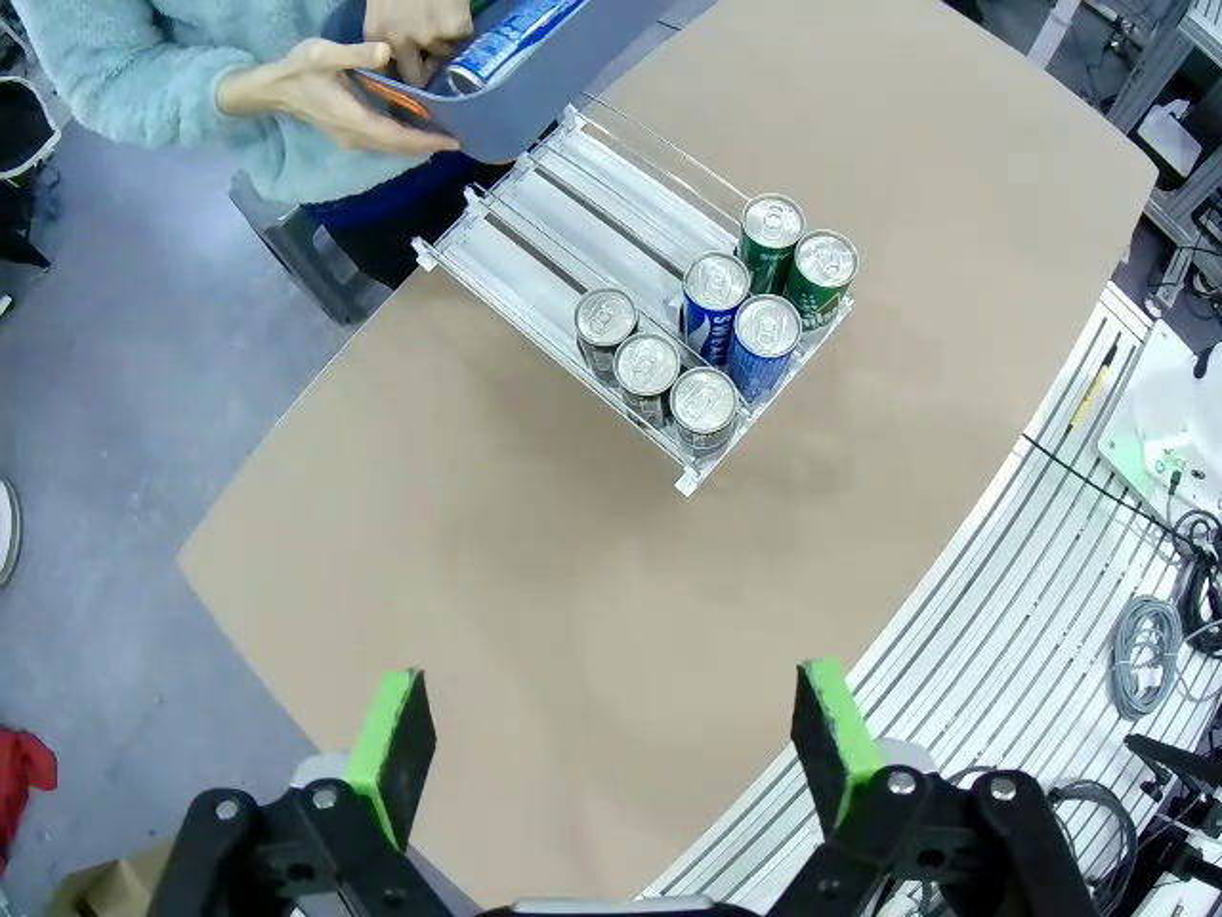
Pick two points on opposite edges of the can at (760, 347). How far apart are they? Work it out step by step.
True size ≈ 4.5 cm
Endpoints: (734, 339), (790, 358)
Apparent size = √((790 - 734)² + (358 - 339)²) = 59 px
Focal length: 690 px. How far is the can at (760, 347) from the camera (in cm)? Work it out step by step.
Distance = focal length · true size / apparent size = 690 · 4.5 / 59 = 52.6 cm
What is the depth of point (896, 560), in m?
0.600
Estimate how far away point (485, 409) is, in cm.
66.1
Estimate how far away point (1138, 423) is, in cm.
70.6
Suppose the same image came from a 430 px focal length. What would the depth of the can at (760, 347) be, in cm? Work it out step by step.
Distance = focal length · true size / apparent size = 430 · 4.5 / 59 = 32.8 cm
